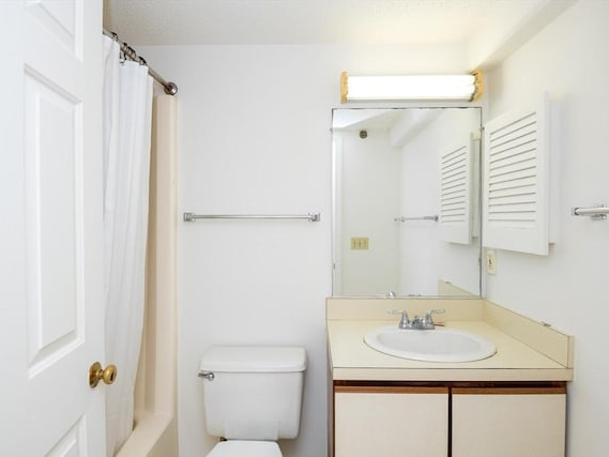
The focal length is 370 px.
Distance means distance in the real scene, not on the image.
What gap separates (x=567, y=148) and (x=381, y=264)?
3.04 ft

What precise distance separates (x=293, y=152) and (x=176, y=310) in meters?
1.02

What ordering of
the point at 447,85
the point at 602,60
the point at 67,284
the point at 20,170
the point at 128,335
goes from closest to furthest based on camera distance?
the point at 20,170
the point at 67,284
the point at 602,60
the point at 128,335
the point at 447,85

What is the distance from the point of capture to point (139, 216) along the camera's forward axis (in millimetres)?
1568

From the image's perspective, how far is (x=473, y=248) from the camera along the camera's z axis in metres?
1.90

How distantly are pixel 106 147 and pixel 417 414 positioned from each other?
148 cm

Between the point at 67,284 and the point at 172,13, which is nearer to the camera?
the point at 67,284

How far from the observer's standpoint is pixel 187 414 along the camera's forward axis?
6.32ft

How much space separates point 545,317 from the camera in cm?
142

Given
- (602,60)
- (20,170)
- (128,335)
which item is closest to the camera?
(20,170)

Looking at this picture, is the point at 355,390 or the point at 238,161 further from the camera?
the point at 238,161

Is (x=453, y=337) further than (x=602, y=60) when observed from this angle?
Yes

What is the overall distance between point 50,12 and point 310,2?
1036mm

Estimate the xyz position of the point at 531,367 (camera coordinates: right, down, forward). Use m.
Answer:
(0.79, 0.49, 1.31)

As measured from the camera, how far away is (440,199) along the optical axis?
1.90 meters

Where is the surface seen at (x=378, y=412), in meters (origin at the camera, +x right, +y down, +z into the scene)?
(0.26, 0.65, 1.31)

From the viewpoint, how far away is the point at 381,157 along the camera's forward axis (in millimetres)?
1905

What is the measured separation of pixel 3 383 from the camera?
0.65 metres

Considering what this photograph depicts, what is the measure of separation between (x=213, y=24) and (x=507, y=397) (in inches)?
76.1

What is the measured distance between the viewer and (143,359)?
1817 millimetres

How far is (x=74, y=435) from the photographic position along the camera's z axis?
35.4 inches

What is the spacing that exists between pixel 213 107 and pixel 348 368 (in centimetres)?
141

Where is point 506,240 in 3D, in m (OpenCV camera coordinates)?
(0.82, 0.05, 1.52)
